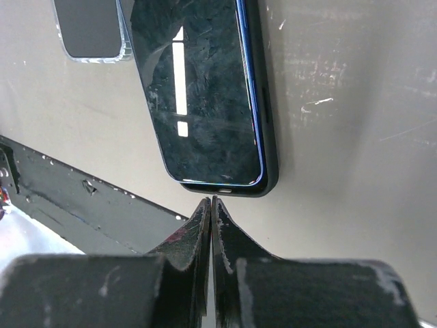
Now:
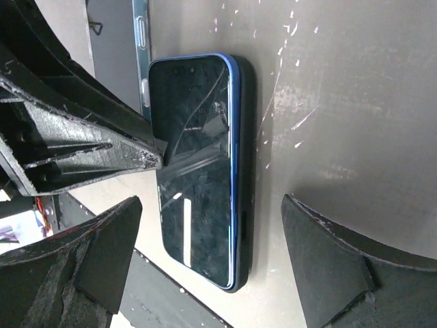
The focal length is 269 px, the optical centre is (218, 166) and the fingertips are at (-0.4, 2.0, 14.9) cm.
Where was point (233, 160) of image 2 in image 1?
[240, 1]
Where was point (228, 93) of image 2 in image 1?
out of view
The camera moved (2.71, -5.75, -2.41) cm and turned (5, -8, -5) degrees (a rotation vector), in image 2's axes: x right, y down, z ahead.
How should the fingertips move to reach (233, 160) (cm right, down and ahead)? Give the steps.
In image 1: (240, 1)
Lens distortion: small
Corrected for the turn = (240, 1) rotated by (-5, 8, 5) degrees = (290, 32)
Disparity in y = 32 − 160 = -128 px
Pixels from centre = 32 − 166 = -134 px
Depth = (focal length × move down − pixels from centre × move ahead) ÷ disparity = (269 × (-5.75) − (-134) × (-2.41)) ÷ (-128) = (-1546.75 − 322.94) ÷ (-128) = -1869.69 ÷ (-128) = 14.6 cm
Right of the camera = (x − centre x) × depth ÷ focal length = (233 − 218) × 14.6 ÷ 269 = 0.8 cm
Down from the camera = (y − centre y) × depth ÷ focal length = (160 − 166) × 14.6 ÷ 269 = -0.3 cm
Offset = (right, down, depth) − fingertips = (0.8, -0.3, 14.6) − (-0.4, 2.0, 14.9) = (1.2, -2.3, -0.3) cm
Between the fingers? no
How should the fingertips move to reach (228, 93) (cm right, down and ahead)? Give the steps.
In image 1: out of view, so can't triangulate
Estimated depth ≈ 13.6 cm
Right of the camera = (x − centre x) × depth ÷ focal length = (228 − 218) × 13.6 ÷ 269 = 0.5 cm
Down from the camera = (y − centre y) × depth ÷ focal length = (93 − 166) × 13.6 ÷ 269 = -3.7 cm
Offset = (right, down, depth) − fingertips = (0.5, -3.7, 13.6) − (-0.4, 2.0, 14.9) = (0.9, -5.7, -1.3) cm
Between the fingers? no
